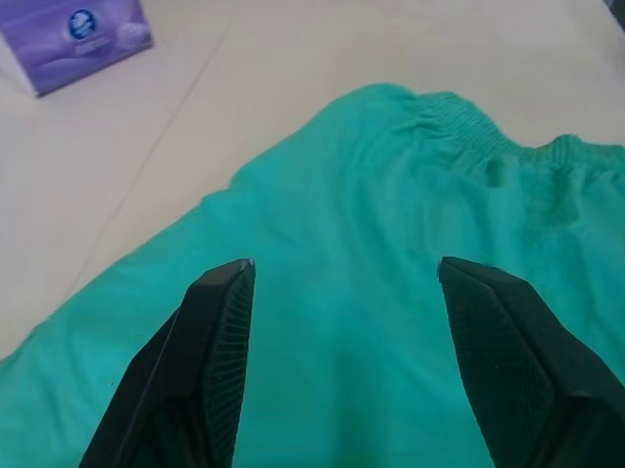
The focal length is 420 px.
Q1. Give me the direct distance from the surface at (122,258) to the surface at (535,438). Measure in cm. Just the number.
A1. 19.5

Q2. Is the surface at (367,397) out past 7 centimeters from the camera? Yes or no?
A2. yes

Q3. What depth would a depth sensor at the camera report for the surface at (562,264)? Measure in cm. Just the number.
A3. 19.9

